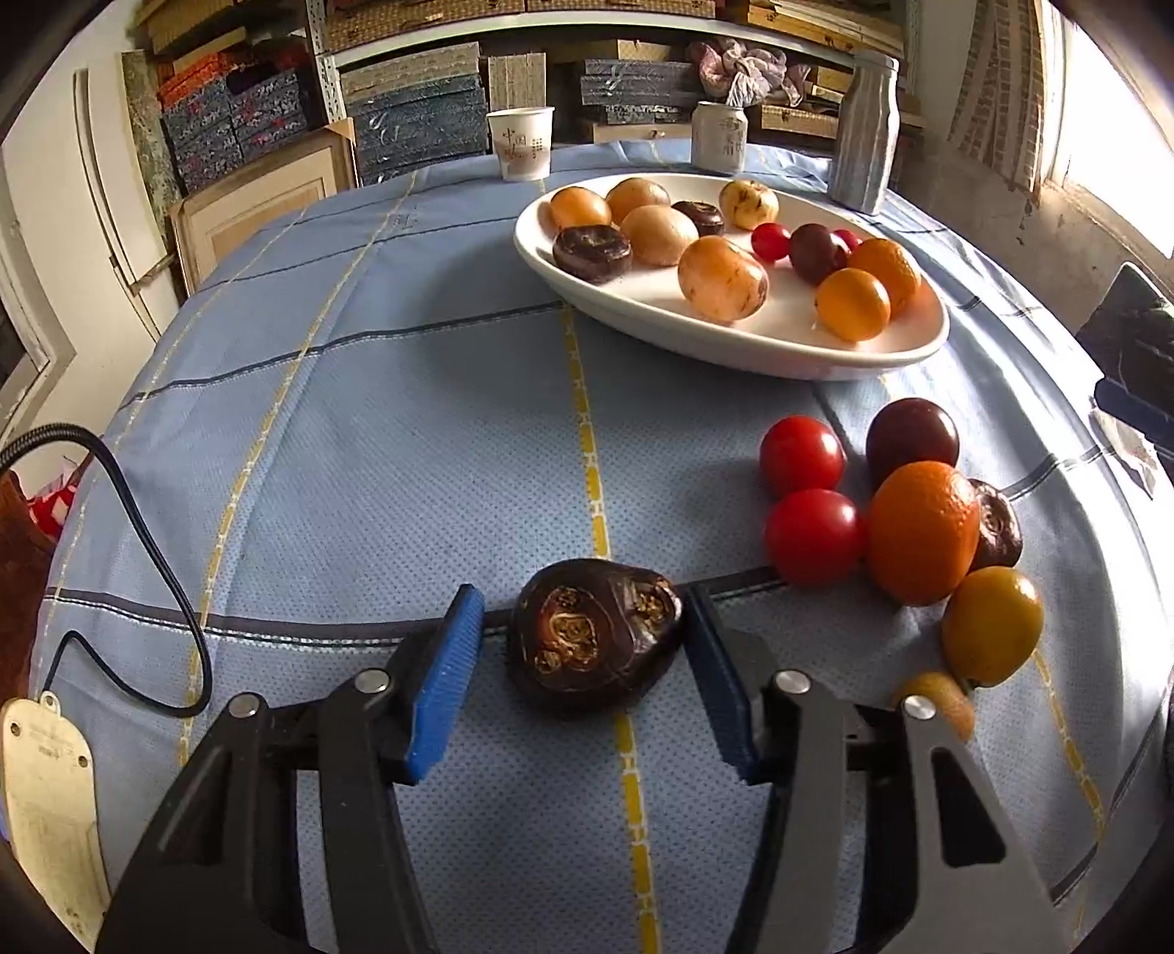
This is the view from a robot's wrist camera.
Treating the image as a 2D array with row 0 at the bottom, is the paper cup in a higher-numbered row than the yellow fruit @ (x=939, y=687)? Yes
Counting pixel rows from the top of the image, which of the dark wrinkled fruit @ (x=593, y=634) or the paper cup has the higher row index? The dark wrinkled fruit
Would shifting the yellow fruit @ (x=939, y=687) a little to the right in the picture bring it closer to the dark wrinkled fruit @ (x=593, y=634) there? No
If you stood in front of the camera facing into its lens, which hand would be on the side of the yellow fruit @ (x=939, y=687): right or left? Left
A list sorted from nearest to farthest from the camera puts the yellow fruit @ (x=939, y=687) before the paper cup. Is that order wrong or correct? Correct
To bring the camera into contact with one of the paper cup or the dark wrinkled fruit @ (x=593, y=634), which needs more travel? The paper cup
